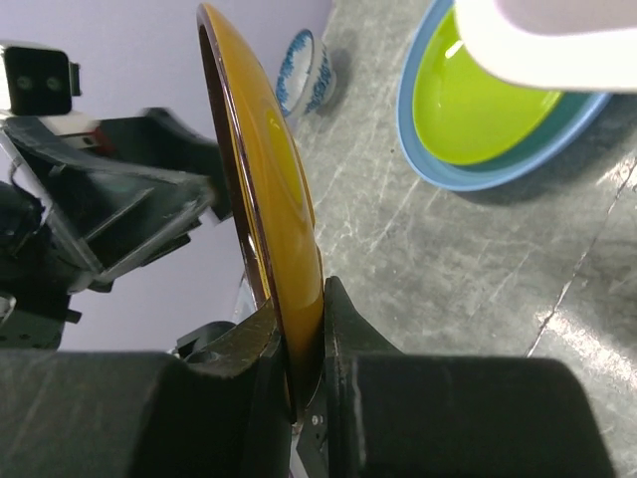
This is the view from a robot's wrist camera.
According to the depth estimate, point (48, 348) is 311 millimeters from the camera.
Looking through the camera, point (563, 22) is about 106 millimeters away.
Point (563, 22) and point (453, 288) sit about 234 millimeters from each other.
